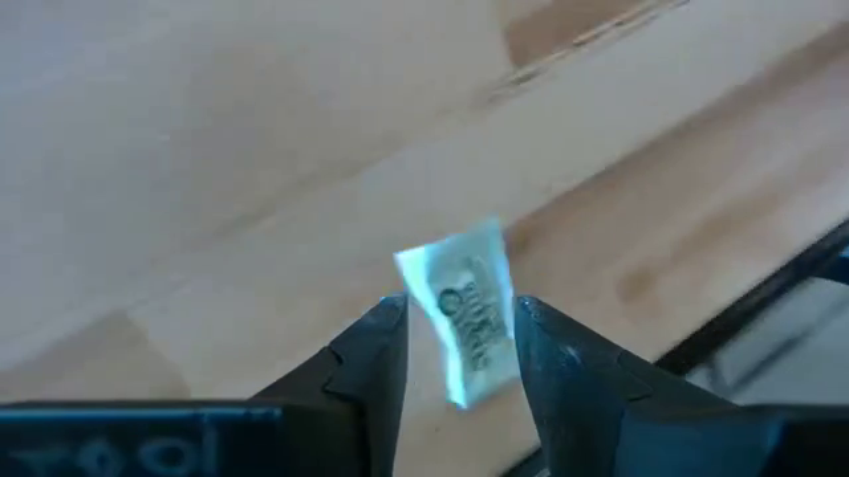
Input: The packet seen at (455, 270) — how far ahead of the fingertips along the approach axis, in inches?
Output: around 1.2 in
